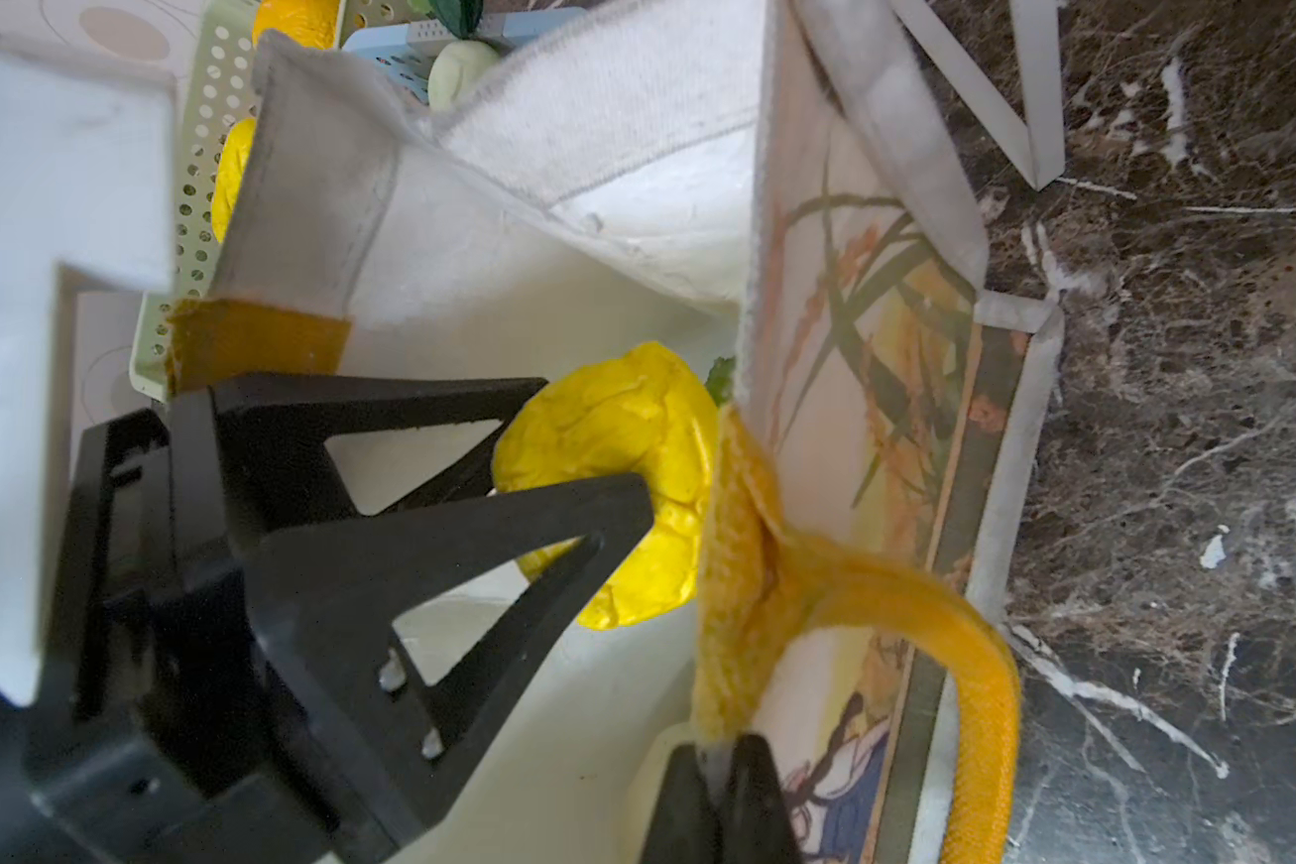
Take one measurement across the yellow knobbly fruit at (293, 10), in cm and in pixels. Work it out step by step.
True span ≈ 4.9 cm
Edge pixels: (259, 7), (337, 14)
Span in pixels = √((337 − 259)² + (14 − 7)²) = 78 px
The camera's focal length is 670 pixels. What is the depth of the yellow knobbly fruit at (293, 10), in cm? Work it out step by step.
Depth = focal length × true span / span in pixels = 670 × 4.9 / 78 = 42.1 cm
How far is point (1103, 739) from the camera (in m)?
0.243
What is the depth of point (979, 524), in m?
0.270
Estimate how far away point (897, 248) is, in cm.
16.0
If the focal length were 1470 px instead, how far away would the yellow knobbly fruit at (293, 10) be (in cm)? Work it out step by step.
Depth = focal length × true span / span in pixels = 1470 × 4.9 / 78 = 92.3 cm
